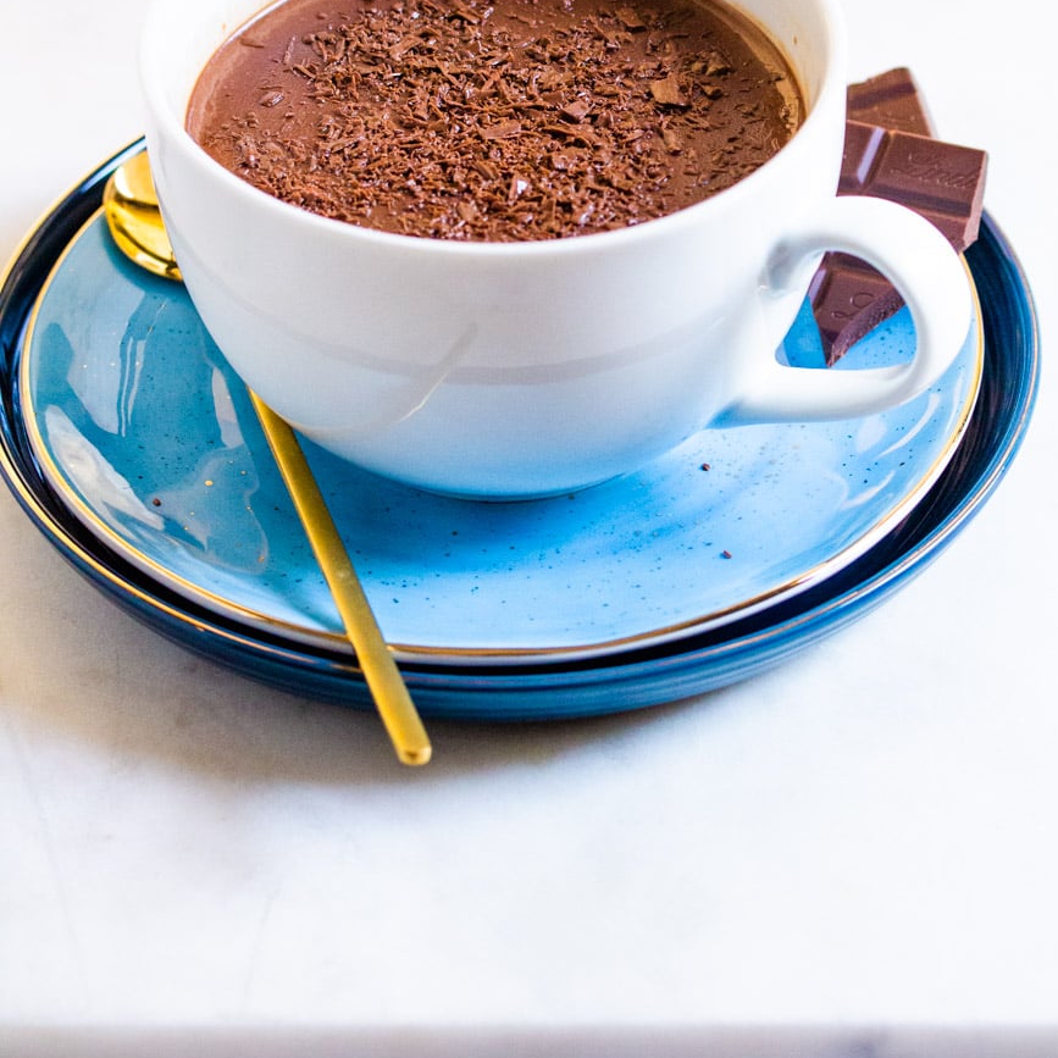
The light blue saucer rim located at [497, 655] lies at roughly 325 millimetres from the camera.
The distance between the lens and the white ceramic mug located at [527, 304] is 313 millimetres.
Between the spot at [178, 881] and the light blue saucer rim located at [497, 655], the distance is 54 millimetres.
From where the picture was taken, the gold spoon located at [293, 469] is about 353 millimetres away.
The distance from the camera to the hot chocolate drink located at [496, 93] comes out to 361 millimetres.
